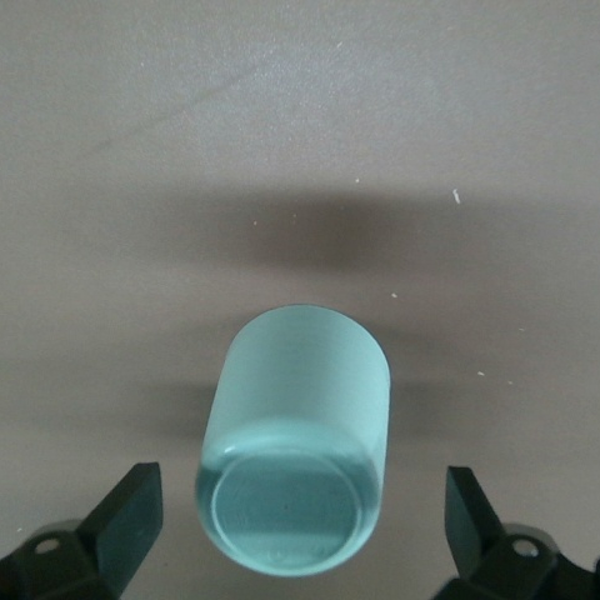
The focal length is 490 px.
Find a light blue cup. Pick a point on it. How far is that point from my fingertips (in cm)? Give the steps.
Where the fingertips would meet: at (308, 478), depth: about 16.4 cm
Light blue cup: at (291, 471), depth: about 13.4 cm
Forward = object depth - fingertip depth = 13.4 - 16.4 = -3.0 cm
Right of the fingertips: about -0.3 cm
Down from the fingertips: about -1.3 cm
Total distance = sqrt(forward^2 + right^2 + down^2) = sqrt((-3.0)^2 + (-0.3)^2 + (-1.3)^2) = 3.3 cm
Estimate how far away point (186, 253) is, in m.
0.201
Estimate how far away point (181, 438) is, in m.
0.227
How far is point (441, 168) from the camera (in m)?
0.191
